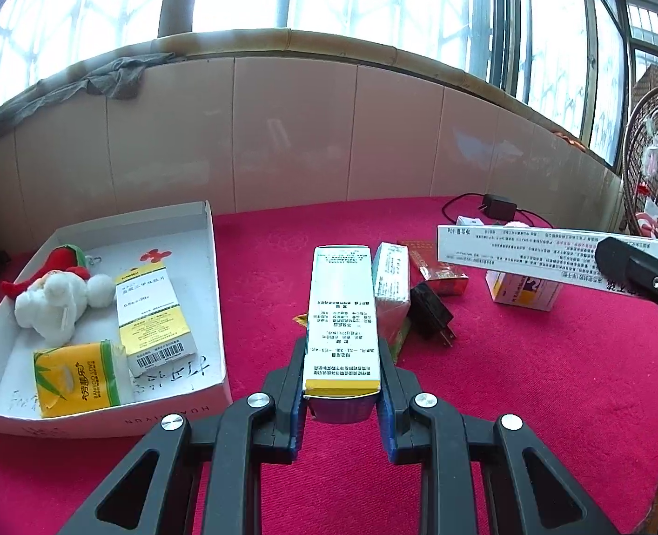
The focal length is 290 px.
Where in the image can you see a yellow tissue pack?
[78, 378]

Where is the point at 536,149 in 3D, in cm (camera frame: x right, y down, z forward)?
(63.3, -37.5, 65.9)

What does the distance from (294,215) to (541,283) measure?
1.174ft

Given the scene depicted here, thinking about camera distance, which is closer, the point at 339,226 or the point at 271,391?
the point at 271,391

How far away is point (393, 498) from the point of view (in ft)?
0.379

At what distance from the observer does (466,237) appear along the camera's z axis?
0.622 feet

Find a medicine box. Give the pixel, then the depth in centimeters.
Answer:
[155, 320], 18.7 centimeters

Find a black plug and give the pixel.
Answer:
(432,317)

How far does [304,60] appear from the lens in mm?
362

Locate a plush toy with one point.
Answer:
(59, 296)

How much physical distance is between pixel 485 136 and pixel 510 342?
1.820 ft

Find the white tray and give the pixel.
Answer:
(211, 275)

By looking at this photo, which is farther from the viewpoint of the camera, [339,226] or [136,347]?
[339,226]

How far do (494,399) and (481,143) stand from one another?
61.2 centimetres

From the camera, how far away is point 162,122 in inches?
13.01

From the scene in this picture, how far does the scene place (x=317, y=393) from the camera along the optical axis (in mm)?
84

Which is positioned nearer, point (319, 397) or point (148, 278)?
point (319, 397)

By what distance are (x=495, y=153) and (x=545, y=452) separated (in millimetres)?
747

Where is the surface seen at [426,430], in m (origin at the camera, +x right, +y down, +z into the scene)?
(0.027, 0.046, 0.069)

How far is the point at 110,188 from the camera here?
1.109ft

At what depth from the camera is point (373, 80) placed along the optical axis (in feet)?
1.369

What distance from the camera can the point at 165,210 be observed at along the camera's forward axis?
1.144 ft
